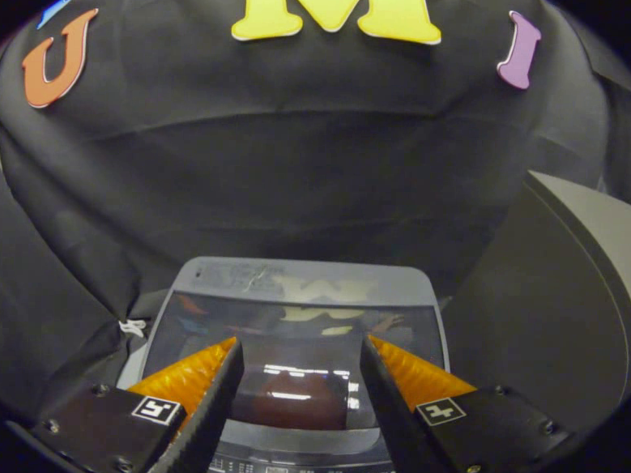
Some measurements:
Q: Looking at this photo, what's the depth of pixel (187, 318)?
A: Approximately 27.1 cm
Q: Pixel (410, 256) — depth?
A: Approximately 74.9 cm
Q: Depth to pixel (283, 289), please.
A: Approximately 30.0 cm
